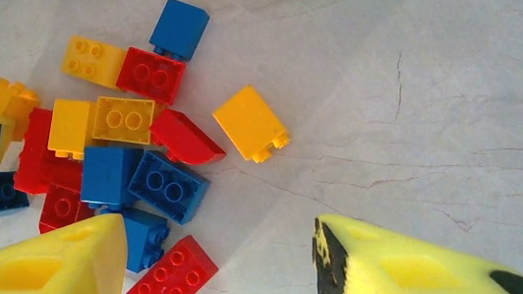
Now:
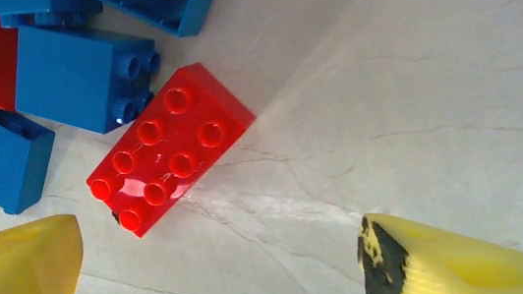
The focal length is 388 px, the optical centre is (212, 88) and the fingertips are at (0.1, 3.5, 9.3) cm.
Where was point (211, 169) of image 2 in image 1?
out of view
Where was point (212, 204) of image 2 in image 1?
out of view
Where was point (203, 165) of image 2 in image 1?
out of view
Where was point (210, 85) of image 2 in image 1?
[195, 249]
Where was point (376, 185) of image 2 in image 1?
out of view
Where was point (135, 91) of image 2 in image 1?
[154, 249]
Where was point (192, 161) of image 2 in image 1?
[181, 293]
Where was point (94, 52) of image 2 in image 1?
[139, 229]
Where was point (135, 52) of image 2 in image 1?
[158, 228]
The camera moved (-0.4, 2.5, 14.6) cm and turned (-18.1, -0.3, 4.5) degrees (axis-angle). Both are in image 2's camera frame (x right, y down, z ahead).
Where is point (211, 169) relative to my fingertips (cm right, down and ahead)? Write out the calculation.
Match in image 1: out of view, so can't triangulate
Estimated depth: about 15.6 cm
Right of the camera = (x - centre x) * depth / focal length = (211 - 212) * 15.6 / 388 = 0.0 cm
Down from the camera = (y - centre y) * depth / focal length = (169 - 88) * 15.6 / 388 = 3.3 cm
From the fingertips = (right, down, depth) - fingertips = (0.0, 3.3, 15.6) - (0.1, 3.5, 9.3) = (-0.1, -0.2, 6.3) cm
Would the fingertips close on that exact spot? no
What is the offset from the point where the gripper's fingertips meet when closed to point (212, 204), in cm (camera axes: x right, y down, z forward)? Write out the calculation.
Match in image 1: out of view, so can't triangulate
Estimated depth: about 15.9 cm
Right of the camera = (x - centre x) * depth / focal length = (212 - 212) * 15.9 / 388 = 0.0 cm
Down from the camera = (y - centre y) * depth / focal length = (204 - 88) * 15.9 / 388 = 4.8 cm
From the fingertips = (right, down, depth) - fingertips = (0.0, 4.8, 15.9) - (0.1, 3.5, 9.3) = (-0.1, 1.3, 6.6) cm
Would the fingertips close on that exact spot? no
